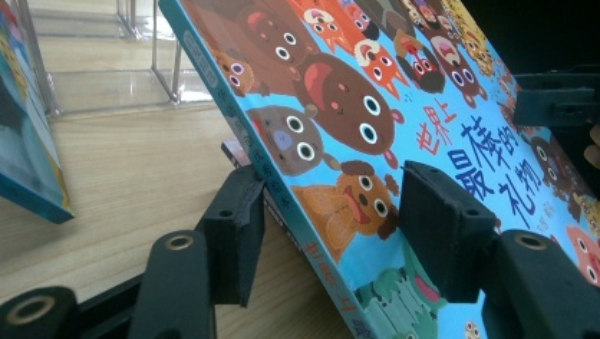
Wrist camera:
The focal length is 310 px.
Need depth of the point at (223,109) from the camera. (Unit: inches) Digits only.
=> 3.8
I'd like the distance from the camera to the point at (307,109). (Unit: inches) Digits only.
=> 4.3
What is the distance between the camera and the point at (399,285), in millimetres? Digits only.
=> 96
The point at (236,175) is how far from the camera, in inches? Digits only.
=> 3.7
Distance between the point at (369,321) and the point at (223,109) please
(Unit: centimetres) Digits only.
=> 7.4
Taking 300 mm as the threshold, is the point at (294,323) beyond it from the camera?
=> No
